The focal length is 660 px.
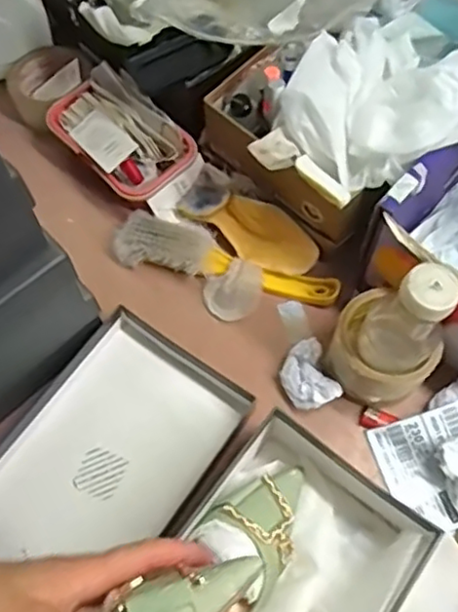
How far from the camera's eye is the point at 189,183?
70.8 cm

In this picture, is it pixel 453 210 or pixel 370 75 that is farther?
pixel 453 210

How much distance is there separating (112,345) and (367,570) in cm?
30.0

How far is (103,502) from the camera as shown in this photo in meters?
0.598

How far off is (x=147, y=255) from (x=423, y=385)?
0.295 metres

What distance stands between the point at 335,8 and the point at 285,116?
0.147 meters

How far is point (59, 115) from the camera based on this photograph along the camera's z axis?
0.716m

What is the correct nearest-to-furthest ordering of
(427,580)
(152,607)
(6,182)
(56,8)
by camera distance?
1. (152,607)
2. (6,182)
3. (427,580)
4. (56,8)

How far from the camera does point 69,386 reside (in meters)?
0.632

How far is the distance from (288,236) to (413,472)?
0.833ft

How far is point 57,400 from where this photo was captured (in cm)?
62.9

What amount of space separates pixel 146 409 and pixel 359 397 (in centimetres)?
19.7

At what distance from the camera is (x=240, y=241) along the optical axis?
68.8 cm

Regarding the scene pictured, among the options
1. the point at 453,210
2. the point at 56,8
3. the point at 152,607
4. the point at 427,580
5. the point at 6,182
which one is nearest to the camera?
the point at 152,607

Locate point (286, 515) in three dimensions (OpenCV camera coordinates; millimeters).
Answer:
(46, 170, 553)

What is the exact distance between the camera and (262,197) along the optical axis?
0.678 metres

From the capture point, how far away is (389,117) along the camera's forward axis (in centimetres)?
56.5

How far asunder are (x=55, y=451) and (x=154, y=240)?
0.738 feet

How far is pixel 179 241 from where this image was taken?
0.669 meters

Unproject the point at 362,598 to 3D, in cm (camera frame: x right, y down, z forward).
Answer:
(10.0, 22.0, 51.6)

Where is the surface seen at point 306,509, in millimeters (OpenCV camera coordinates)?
(65, 171, 573)

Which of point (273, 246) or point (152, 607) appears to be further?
point (273, 246)

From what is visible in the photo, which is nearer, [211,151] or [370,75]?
[370,75]
